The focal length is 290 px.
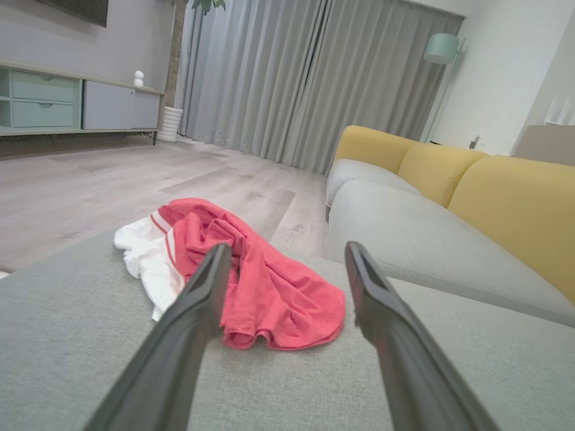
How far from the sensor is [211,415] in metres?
0.19

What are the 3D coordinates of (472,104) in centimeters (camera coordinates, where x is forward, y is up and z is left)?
(232.6, 88.0, -146.6)

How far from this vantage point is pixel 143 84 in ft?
9.08

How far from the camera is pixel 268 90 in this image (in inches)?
138.21

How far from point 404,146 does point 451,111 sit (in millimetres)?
587

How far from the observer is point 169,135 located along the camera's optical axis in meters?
3.05

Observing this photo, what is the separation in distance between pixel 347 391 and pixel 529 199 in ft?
3.78

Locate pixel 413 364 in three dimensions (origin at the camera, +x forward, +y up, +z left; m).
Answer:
(0.065, -0.034, -0.029)

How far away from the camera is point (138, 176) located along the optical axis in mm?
1809

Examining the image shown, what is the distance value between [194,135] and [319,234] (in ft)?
8.99

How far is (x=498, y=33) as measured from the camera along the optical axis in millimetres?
2214

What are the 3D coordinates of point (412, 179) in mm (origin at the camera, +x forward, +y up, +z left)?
(2237, 273, -948)

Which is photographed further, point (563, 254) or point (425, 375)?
point (563, 254)

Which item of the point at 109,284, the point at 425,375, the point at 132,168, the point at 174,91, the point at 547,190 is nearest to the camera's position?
the point at 425,375

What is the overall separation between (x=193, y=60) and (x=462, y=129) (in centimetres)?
298.7

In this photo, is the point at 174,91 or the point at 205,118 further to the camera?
the point at 205,118

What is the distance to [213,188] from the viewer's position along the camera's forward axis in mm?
1968

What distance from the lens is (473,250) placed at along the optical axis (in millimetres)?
791

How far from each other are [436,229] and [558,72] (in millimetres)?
1426

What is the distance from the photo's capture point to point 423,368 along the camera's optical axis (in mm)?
64

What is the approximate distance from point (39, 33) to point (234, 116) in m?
2.07

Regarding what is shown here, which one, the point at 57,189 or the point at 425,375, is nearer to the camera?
the point at 425,375

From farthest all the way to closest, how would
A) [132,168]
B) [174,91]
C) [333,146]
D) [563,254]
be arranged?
[333,146] > [174,91] > [132,168] > [563,254]
